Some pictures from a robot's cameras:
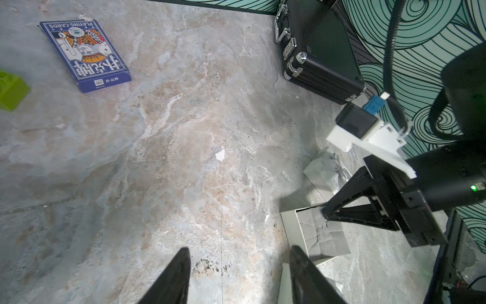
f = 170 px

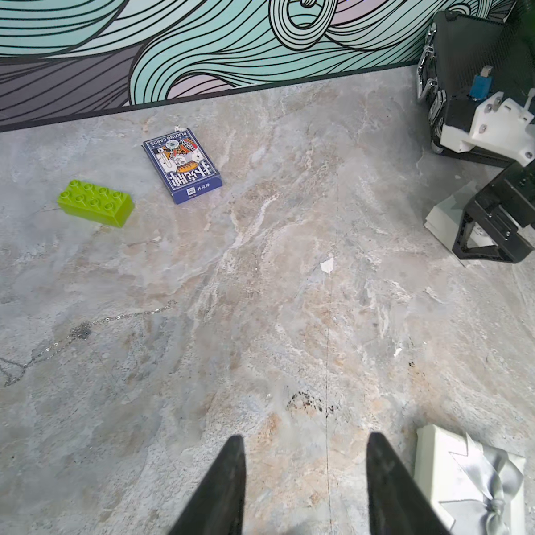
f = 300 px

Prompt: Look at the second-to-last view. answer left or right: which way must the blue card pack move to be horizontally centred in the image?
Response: right

